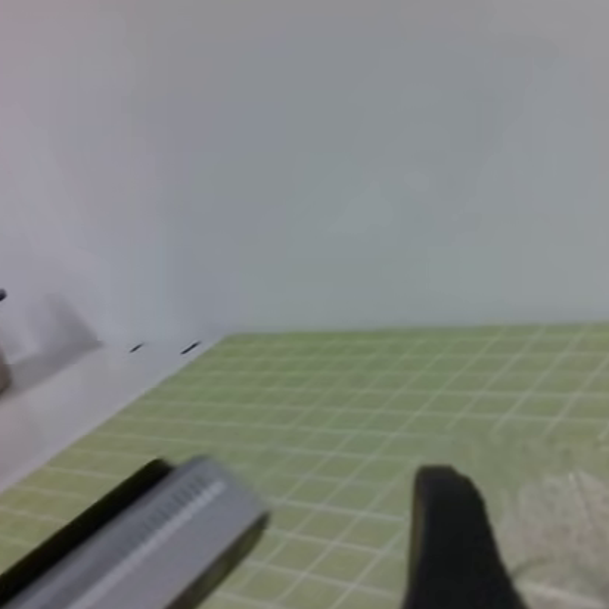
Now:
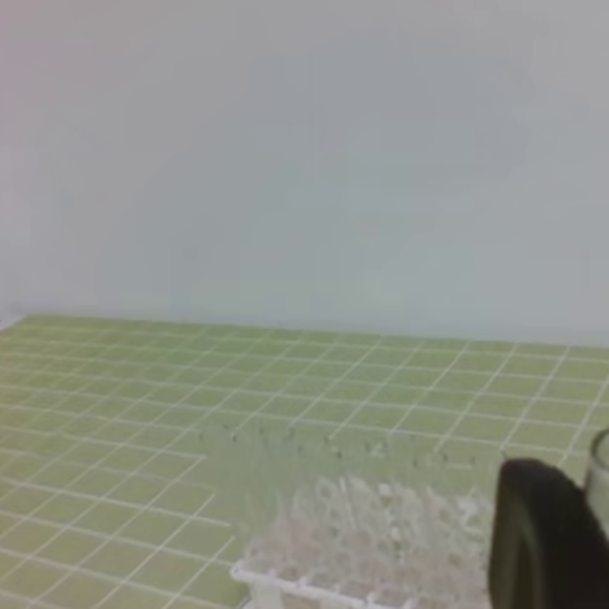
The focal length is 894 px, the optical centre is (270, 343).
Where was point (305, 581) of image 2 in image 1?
[538, 583]
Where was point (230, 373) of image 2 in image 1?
[431, 375]
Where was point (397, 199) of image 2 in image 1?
[592, 181]
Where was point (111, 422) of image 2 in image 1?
[319, 432]
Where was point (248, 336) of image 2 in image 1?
[444, 337]
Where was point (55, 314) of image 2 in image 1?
[252, 332]
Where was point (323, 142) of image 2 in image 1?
[507, 132]
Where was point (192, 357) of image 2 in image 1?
[390, 362]
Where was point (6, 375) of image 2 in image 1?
[215, 393]
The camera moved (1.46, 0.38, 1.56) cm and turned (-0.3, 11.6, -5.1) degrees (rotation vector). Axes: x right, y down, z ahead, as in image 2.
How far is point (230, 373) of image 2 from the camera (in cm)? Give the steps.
Same point in image 1: (431, 375)
Lens distortion: small
Corrected for the turn = (431, 375) rotated by (0.3, -11.6, 5.1) degrees = (245, 376)
Parallax in x = 245 - 230 = 15 px
Pixels from centre = 245 - 270 = -25 px
Depth = (focal length * move right - pixels from centre * move ahead) / parallax = (894 * 1.46 - (-25) * 1.56) / 15 = (1305.24 - (-39)) / 15 = 1344.24 / 15 = 89.6 cm
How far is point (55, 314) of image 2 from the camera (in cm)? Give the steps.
Same point in image 1: (252, 332)
Lens distortion: small
Corrected for the turn = (252, 332) rotated by (0.3, -11.6, 5.1) degrees = (69, 317)
Parallax in x = 69 - 55 = 14 px
Pixels from centre = 69 - 270 = -201 px
Depth = (focal length * move right - pixels from centre * move ahead) / parallax = (894 * 1.46 - (-201) * 1.56) / 14 = (1305.24 - (-313.56)) / 14 = 1618.8 / 14 = 115.6 cm
